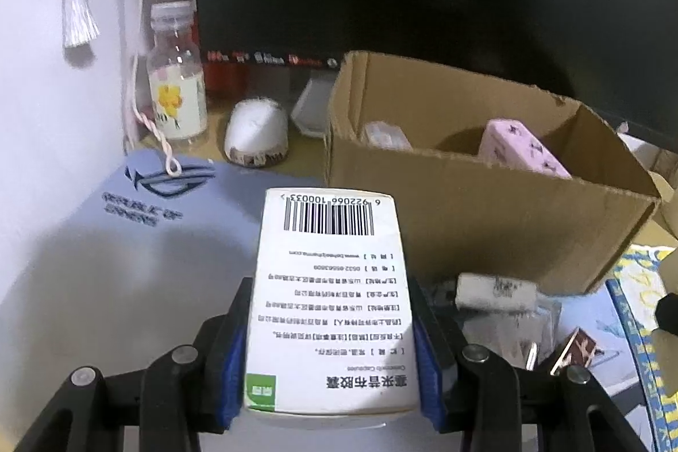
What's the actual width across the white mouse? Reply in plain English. It's about 0.060 meters across.
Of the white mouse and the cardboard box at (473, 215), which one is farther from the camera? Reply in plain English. The farther one is the white mouse.
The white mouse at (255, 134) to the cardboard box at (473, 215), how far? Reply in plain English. They're about 0.216 meters apart.
